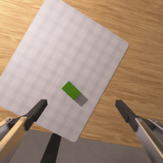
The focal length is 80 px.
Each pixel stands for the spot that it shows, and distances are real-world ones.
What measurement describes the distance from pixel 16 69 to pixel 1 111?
148 millimetres

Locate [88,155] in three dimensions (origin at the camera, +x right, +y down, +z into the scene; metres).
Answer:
(0.105, 1.097, 1.249)

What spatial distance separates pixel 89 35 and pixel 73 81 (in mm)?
168

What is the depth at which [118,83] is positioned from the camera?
305 millimetres

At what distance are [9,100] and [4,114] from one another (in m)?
0.049

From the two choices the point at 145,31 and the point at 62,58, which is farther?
the point at 145,31

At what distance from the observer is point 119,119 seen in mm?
308

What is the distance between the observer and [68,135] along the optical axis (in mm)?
294

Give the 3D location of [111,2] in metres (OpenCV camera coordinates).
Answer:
(0.106, -0.279, 0.297)

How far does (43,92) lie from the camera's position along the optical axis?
284 mm

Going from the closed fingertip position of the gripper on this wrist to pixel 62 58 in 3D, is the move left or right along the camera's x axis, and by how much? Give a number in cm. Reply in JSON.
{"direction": "left", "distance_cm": 6.4}

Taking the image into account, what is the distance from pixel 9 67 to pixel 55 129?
255 mm

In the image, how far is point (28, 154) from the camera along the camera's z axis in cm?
118.3

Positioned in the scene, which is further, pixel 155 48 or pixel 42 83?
pixel 155 48

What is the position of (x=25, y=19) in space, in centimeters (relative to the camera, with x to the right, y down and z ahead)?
(-18.2, -20.3, 27.7)

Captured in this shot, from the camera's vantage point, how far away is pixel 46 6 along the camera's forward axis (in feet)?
0.916

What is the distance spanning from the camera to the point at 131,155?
4.271 feet

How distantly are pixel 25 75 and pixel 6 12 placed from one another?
0.208 meters

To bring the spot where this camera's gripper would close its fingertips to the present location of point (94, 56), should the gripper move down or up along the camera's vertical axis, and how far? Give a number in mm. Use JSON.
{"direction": "up", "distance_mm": 119}

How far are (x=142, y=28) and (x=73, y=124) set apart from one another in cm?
42.4

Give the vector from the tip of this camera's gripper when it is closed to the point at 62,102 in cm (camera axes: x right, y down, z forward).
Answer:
(-6.4, 3.8, 16.0)

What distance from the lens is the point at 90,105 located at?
0.976ft

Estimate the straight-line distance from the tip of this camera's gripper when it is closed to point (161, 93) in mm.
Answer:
357

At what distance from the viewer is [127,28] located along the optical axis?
0.996 ft
